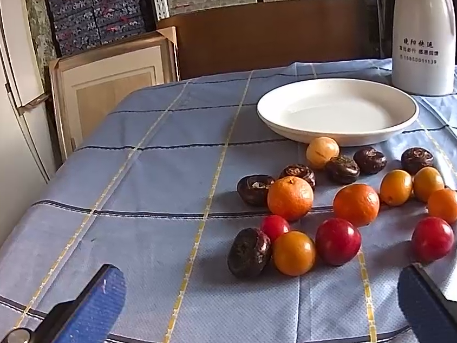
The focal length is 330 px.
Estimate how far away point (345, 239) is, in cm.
27.2
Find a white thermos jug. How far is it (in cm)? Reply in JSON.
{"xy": [423, 30], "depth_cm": 54.8}
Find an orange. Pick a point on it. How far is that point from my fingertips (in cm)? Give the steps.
Where the fingertips would meet: pixel (259, 262), depth ≈ 13.1 cm
Orange: pixel (357, 203), depth ≈ 30.6 cm
Forward = object depth − fingertip depth = 30.6 − 13.1 = 17.5 cm
Right of the fingertips ≈ 9.2 cm
Down from the fingertips ≈ -0.8 cm
Total distance = √(forward² + right² + down²) = √(17.5² + 9.2² + (-0.8)²) = 19.8 cm
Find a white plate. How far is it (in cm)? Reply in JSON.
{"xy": [357, 112], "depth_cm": 54.3}
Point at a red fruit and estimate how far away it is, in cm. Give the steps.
Pixel: (339, 240)
Edges: (321, 257), (352, 224)
Apparent span = √((352 − 321)² + (257 − 224)²) = 45 px
True span ≈ 3.8 cm
Distance from the camera = focal length × true span / apparent span = 330 × 3.8 / 45 = 27.9 cm
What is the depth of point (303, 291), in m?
0.263
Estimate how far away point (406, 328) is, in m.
0.210
